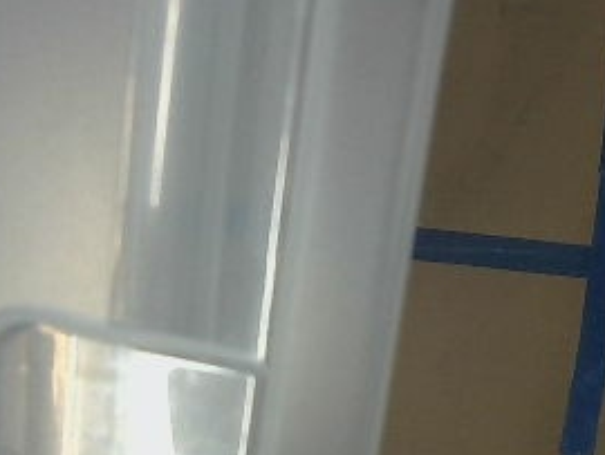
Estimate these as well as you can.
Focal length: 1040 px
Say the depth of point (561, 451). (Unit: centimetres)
30.8

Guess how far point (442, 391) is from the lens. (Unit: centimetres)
31.3

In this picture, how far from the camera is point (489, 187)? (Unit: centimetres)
29.7

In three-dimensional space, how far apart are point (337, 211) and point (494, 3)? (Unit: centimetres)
7.2

